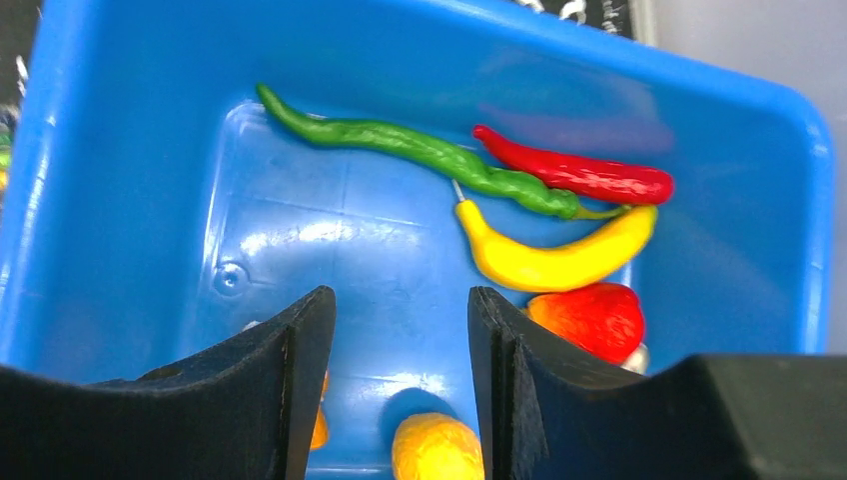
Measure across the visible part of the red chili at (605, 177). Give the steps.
Physical size ~ 14.2 cm
Edge pixels: (488, 149), (671, 194)
Size in pixels = sqrt((671 - 488)**2 + (194 - 149)**2) = 188 px
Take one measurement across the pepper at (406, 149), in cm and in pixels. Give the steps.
Physical size ~ 26.6 cm
Edge pixels: (265, 106), (618, 214)
Size in pixels = sqrt((618 - 265)**2 + (214 - 106)**2) = 369 px
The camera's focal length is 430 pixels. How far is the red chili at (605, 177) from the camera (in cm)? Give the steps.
Distance = focal length * physical size / size in pixels = 430 * 14.2 / 188 = 32.5 cm
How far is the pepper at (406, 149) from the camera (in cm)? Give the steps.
Distance = focal length * physical size / size in pixels = 430 * 26.6 / 369 = 31.0 cm
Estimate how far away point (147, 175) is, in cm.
21.1
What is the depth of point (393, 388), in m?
0.301
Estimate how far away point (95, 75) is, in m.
0.165
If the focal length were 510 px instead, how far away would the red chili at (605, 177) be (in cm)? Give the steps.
Distance = focal length * physical size / size in pixels = 510 * 14.2 / 188 = 38.5 cm
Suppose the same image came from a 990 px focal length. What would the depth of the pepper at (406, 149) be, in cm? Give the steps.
Distance = focal length * physical size / size in pixels = 990 * 26.6 / 369 = 71.4 cm
